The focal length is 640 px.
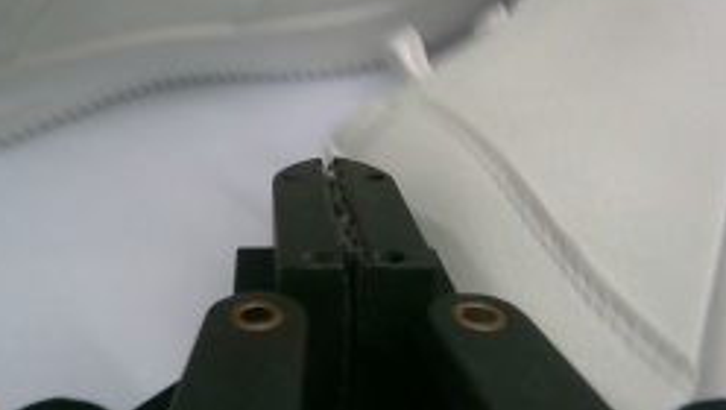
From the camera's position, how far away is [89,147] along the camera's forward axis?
0.731ft

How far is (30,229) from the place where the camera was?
0.660 ft

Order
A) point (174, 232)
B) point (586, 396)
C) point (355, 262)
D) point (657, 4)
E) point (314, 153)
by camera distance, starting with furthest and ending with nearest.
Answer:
point (314, 153) > point (174, 232) > point (657, 4) > point (355, 262) > point (586, 396)

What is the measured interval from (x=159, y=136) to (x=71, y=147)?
0.107 ft

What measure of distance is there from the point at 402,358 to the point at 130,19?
0.549ft

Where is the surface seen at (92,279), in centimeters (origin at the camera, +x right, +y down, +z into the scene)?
(-8.6, 2.4, 19.4)

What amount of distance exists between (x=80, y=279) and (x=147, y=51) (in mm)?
84

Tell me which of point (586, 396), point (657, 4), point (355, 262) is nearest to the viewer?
point (586, 396)

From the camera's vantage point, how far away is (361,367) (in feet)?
0.268

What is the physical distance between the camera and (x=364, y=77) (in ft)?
0.831

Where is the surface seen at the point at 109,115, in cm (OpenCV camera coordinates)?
(-9.7, -3.4, 23.2)

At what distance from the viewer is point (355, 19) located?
234 mm

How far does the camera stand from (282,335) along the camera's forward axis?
0.069 m

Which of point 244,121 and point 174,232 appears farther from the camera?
point 244,121

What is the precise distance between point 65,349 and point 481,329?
0.494 feet

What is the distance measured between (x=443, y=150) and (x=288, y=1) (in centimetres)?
12.2

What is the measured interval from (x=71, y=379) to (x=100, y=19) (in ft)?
0.373

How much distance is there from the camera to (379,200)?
9.8cm

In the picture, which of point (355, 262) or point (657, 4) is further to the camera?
point (657, 4)

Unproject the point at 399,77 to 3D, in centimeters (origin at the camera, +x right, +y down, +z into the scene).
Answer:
(1.4, -5.1, 25.5)

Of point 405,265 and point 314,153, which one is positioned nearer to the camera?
point 405,265

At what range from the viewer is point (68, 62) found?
20.4cm

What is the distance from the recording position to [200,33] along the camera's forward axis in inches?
8.61
